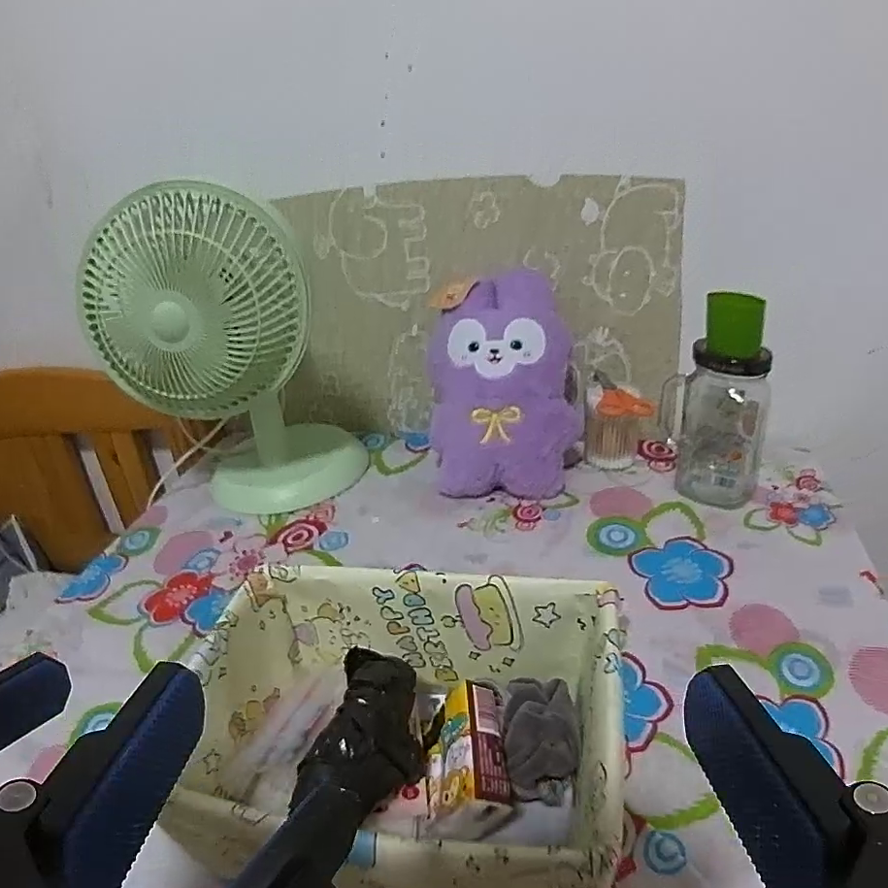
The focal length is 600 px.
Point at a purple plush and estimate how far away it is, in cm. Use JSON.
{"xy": [504, 420], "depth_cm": 52.2}
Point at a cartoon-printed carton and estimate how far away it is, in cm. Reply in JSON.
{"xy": [293, 622], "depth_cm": 33.7}
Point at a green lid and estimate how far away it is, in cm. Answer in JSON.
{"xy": [736, 315], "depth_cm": 42.5}
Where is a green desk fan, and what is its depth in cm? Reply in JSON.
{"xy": [191, 284], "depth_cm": 41.0}
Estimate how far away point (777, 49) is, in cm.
38.6
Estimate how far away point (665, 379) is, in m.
0.600
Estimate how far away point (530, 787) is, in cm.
24.5
